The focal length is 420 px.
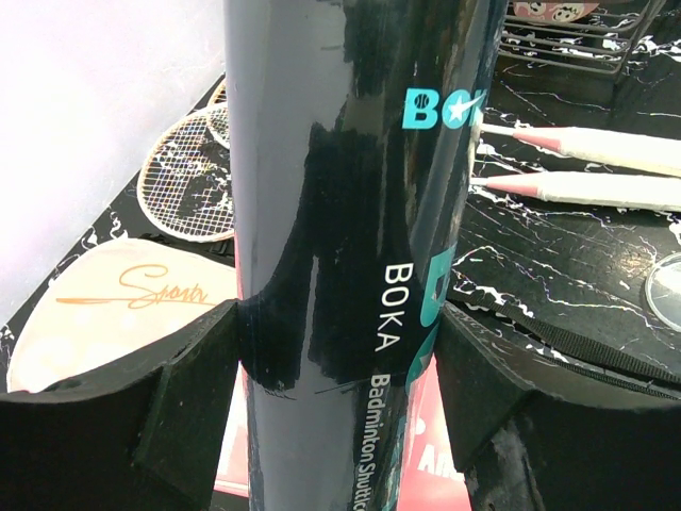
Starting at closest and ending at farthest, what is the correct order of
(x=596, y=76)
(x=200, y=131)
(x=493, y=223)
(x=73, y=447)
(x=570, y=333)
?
(x=73, y=447)
(x=570, y=333)
(x=493, y=223)
(x=596, y=76)
(x=200, y=131)

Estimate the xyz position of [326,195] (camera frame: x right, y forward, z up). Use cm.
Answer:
(-0.4, 9.4, 1.4)

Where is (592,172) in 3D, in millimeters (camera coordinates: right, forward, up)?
(223, 367, 77)

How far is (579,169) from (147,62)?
553mm

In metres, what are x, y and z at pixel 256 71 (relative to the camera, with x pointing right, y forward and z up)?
(-0.018, 0.089, 0.041)

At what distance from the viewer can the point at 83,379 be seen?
0.257 ft

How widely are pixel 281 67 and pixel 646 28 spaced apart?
0.473 metres

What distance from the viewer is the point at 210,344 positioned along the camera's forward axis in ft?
0.367

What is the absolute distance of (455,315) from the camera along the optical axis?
0.422ft

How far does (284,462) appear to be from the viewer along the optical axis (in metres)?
0.136

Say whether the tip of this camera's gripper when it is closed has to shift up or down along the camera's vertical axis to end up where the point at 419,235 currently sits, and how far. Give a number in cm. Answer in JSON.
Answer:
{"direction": "up", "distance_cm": 2.5}

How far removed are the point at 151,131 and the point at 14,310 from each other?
319 millimetres

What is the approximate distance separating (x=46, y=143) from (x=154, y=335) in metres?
0.293

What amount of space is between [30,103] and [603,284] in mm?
634

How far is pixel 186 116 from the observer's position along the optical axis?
60.3 cm

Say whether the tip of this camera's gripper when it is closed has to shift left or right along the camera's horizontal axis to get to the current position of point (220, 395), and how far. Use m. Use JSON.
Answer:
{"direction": "left", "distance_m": 0.034}

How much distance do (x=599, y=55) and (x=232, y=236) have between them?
1.426 ft

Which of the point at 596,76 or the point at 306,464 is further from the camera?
the point at 596,76

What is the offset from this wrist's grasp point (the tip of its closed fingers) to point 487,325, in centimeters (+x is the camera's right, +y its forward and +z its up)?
(12.3, 19.5, -3.5)

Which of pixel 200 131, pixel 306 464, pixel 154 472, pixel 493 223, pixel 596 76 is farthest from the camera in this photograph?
pixel 200 131

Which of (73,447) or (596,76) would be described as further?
(596,76)

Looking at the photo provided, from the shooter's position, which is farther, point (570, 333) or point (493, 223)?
point (493, 223)

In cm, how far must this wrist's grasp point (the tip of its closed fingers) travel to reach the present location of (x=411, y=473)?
21.0

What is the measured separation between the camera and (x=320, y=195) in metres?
0.094

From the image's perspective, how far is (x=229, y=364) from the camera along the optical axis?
131mm

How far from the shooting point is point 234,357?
137mm

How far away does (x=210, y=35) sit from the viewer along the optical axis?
61.6 cm
